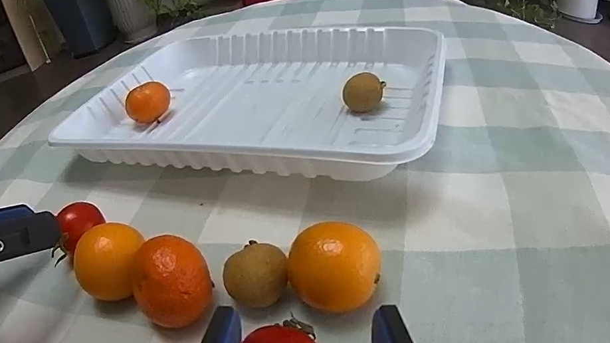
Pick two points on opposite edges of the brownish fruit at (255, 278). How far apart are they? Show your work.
True size ≈ 2.7 cm
Edges: (255, 241), (255, 308)
Apparent size = 308 − 241 = 67 px
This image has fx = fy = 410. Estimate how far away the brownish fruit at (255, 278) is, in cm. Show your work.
Depth = focal length × true size ÷ apparent size = 410 × 2.7 ÷ 67 = 16.5 cm
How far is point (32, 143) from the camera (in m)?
0.363
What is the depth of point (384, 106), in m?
0.270
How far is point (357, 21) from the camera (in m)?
0.433
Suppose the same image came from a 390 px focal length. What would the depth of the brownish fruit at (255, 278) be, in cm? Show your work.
Depth = focal length × true size ÷ apparent size = 390 × 2.7 ÷ 67 = 15.7 cm
